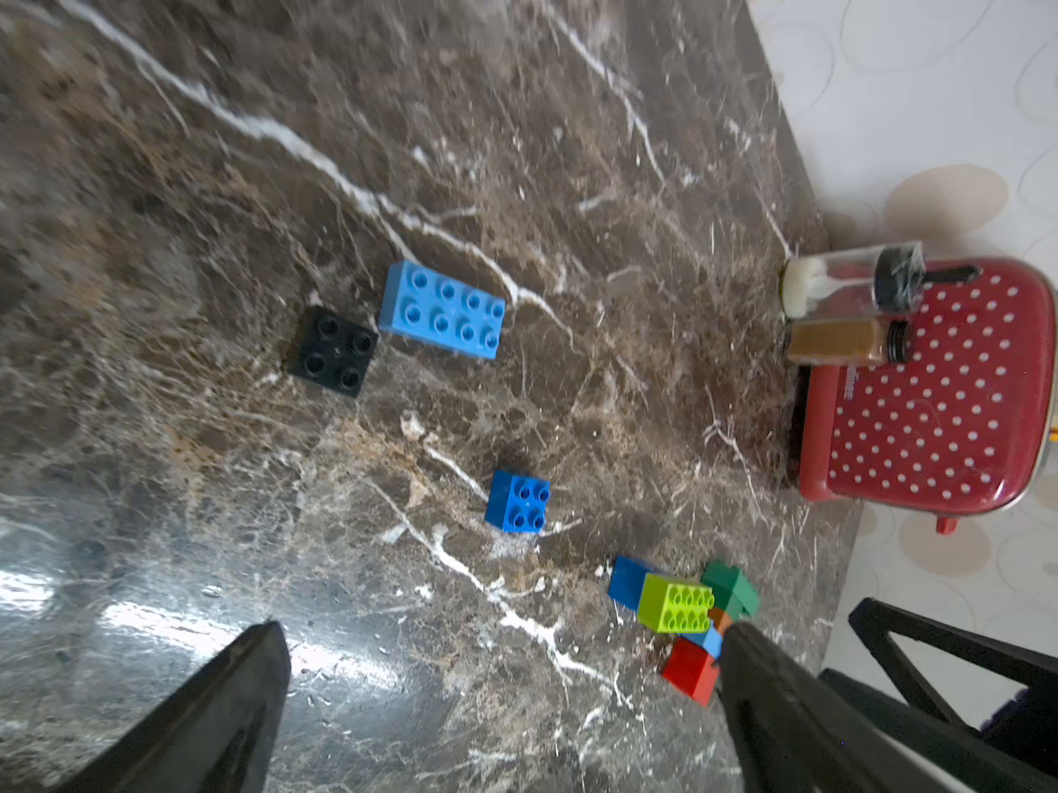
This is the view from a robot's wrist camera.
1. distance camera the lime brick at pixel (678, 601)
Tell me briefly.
31.3 centimeters or so.
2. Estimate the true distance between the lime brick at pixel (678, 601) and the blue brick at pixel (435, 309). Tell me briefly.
roughly 25.3 centimeters
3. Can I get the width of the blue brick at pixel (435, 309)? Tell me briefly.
About 3.3 centimeters across.
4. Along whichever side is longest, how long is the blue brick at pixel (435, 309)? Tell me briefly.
Best guess, 6.5 centimeters.
